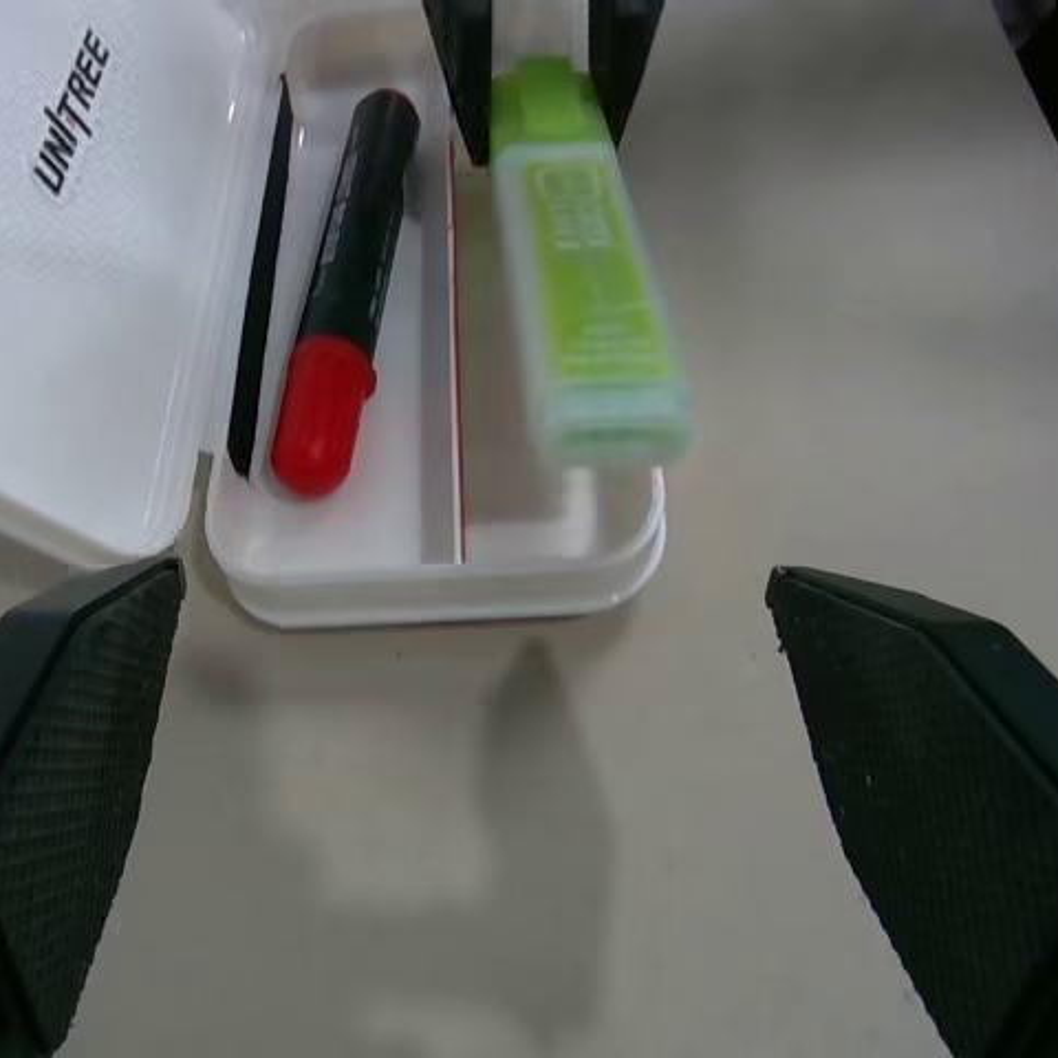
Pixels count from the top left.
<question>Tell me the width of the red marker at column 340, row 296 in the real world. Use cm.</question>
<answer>Something like 1.6cm.</answer>
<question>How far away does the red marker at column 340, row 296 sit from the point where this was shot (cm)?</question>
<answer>Maybe 18.8cm.</answer>
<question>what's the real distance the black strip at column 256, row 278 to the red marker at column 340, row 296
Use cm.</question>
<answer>Around 2.6cm, point to point.</answer>
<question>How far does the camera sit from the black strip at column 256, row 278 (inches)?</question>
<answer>Depth: 7.9in.</answer>
